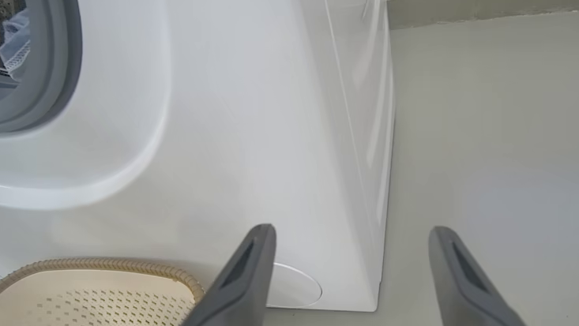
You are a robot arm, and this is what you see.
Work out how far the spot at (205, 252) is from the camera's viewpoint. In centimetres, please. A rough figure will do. 38 centimetres
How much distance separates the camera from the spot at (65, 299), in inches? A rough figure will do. 19 inches
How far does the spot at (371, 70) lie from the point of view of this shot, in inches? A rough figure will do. 16 inches
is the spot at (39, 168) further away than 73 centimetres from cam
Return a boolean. False
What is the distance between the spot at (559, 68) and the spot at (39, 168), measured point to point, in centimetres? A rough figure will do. 77 centimetres
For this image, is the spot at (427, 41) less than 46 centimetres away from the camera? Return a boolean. False
